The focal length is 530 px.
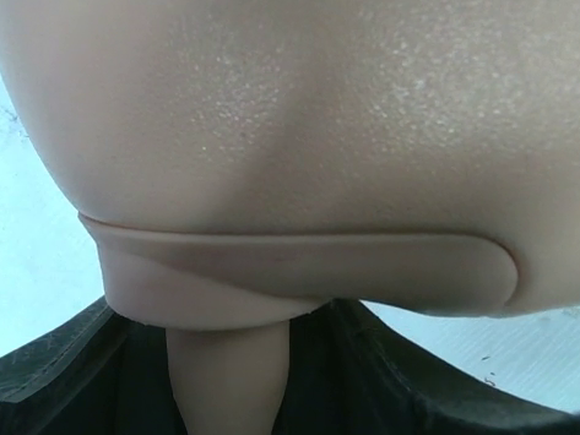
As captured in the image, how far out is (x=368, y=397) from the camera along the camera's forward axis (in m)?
0.09

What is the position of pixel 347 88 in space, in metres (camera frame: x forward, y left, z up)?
(0.071, -0.007, 0.017)

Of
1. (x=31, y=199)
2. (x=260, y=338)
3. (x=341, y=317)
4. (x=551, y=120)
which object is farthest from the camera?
(x=31, y=199)

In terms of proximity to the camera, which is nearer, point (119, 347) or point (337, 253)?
point (337, 253)

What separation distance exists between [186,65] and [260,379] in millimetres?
59

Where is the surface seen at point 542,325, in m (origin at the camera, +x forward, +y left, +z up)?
(0.321, -0.149, -0.064)

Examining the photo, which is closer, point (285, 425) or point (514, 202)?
point (514, 202)

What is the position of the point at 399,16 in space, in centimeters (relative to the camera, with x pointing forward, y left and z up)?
(6.7, -1.3, 2.5)

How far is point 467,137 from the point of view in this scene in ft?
0.23

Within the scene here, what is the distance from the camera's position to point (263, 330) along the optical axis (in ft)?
0.31

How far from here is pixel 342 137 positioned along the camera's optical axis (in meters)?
0.07

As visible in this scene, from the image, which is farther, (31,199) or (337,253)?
(31,199)

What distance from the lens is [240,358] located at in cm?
9.5

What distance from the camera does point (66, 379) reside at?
8.4 cm

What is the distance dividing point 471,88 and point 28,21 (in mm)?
63

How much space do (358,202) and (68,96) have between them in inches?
1.78

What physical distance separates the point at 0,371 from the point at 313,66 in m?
0.07

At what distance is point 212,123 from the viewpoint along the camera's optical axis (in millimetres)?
73

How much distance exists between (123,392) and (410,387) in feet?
0.20

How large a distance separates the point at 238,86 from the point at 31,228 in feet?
0.87

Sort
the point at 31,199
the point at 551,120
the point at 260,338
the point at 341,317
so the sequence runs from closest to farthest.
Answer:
the point at 551,120 → the point at 260,338 → the point at 341,317 → the point at 31,199

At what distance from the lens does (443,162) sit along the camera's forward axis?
0.240 ft

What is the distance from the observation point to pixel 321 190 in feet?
0.25
